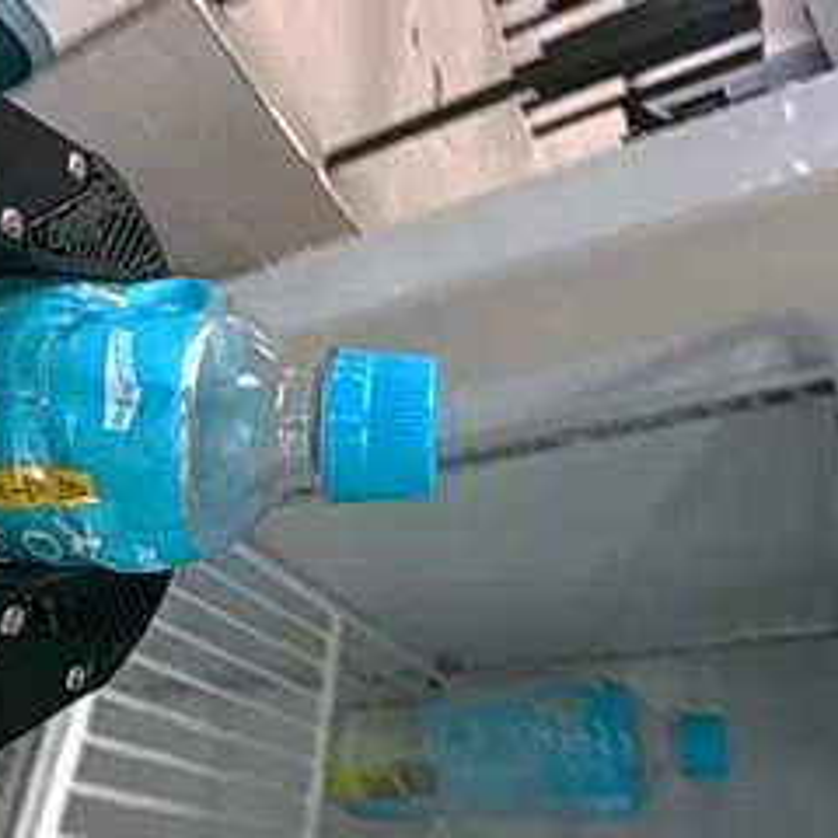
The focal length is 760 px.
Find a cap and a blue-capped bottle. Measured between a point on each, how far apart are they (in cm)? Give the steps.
Cap: at (378, 427), depth ≈ 15.7 cm
Blue-capped bottle: at (50, 424), depth ≈ 13.6 cm
Difference across the image ≈ 5.8 cm
Depth difference = 15.7 - 13.6 = 2.1 cm
Distance = √(difference across the image² + depth difference²) = √(5.8² + 2.1²) = 6.2 cm
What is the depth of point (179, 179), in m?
1.12
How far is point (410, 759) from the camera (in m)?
0.39
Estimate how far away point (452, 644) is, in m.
0.52
